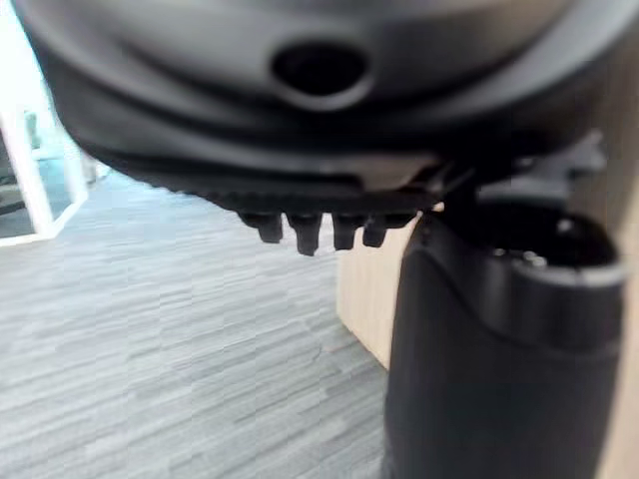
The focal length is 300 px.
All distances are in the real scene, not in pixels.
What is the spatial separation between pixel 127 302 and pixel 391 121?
150.1 cm

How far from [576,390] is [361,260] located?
2.480 feet

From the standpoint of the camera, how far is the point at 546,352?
60 mm

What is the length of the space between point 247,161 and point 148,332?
1237 millimetres

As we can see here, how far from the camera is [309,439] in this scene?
0.700 m

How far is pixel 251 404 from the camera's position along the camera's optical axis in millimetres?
788

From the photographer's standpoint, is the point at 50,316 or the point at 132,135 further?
the point at 50,316

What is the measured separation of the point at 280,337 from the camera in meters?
1.025

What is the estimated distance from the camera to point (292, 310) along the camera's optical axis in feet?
3.851

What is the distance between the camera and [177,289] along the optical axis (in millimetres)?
1337

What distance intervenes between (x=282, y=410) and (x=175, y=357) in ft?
1.392

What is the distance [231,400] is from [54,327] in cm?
82.8

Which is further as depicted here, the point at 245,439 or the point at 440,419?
the point at 245,439

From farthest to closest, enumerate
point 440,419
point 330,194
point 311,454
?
point 311,454 → point 440,419 → point 330,194

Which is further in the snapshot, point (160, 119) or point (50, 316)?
point (50, 316)

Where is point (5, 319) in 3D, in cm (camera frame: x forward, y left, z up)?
(113.9, 128.6, -22.9)

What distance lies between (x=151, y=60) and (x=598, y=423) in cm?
12.5

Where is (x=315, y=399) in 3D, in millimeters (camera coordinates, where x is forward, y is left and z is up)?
(798, 49, -372)

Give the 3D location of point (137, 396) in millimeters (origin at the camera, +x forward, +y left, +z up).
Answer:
(821, 540, -374)

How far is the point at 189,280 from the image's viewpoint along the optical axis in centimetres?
141.8

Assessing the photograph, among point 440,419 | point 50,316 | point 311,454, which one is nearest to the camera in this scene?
point 440,419

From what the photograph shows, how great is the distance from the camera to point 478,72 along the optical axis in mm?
44

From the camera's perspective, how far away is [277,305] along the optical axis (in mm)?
1208
